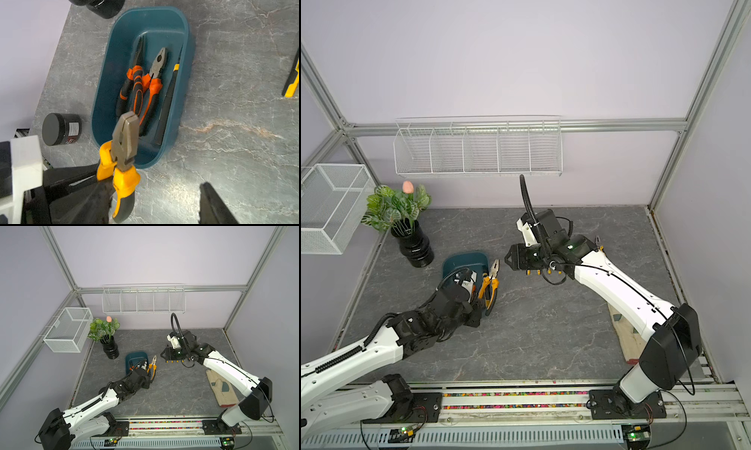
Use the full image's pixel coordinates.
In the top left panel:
How wide is the small black jar at pixel column 56, row 129, for grasping purposes?
(1) 6 in
(2) 3 in
=> 2
